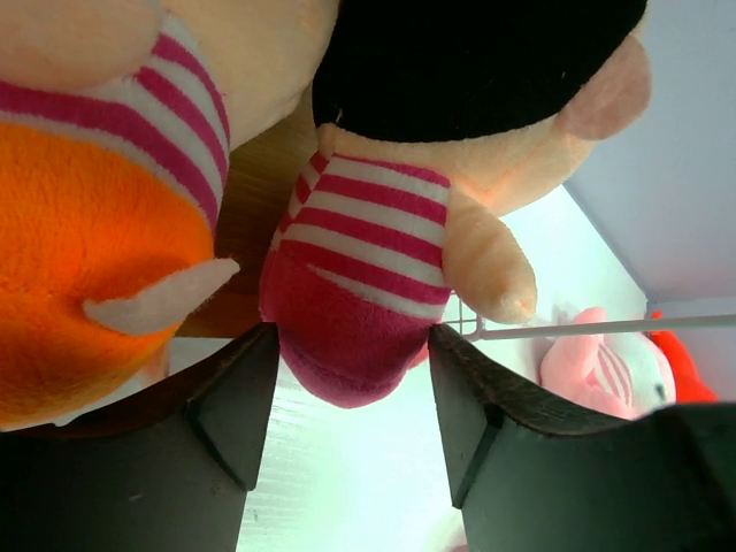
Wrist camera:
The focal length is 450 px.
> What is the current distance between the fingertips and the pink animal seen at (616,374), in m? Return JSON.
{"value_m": 0.344}
